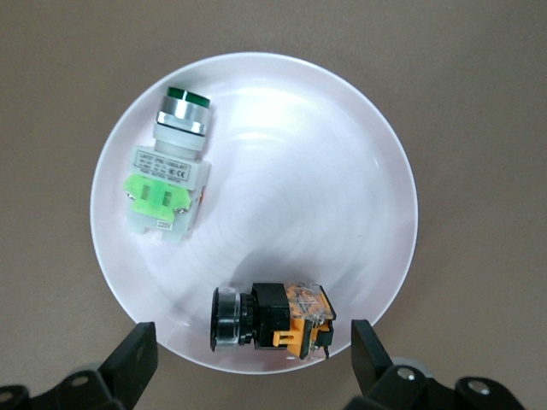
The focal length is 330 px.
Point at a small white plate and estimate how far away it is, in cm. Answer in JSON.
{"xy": [310, 202], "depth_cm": 20.3}
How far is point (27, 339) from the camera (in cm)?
22.4
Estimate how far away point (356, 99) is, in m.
0.177
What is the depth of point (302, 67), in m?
0.172
